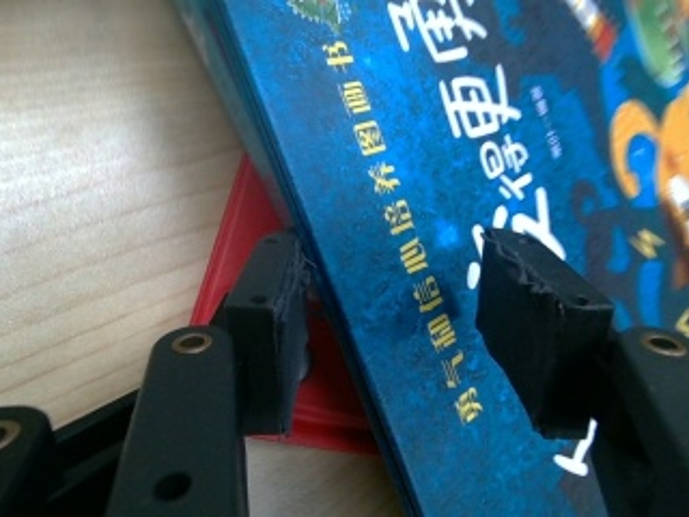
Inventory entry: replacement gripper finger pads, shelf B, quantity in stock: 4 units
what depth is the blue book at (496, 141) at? ~133 millimetres
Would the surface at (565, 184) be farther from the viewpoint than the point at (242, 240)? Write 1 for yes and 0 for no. 1
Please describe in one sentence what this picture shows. The picture shows a black two-fingered gripper over a blue book with white and yellow Chinese characters, which lies on top of a red object on a light wooden surface.
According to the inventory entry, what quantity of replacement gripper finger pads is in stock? There are 4 units in stock.
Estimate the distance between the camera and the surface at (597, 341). ~73 millimetres
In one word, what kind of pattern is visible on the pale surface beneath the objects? Woodgrain
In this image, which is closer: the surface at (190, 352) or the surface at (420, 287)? the surface at (190, 352)
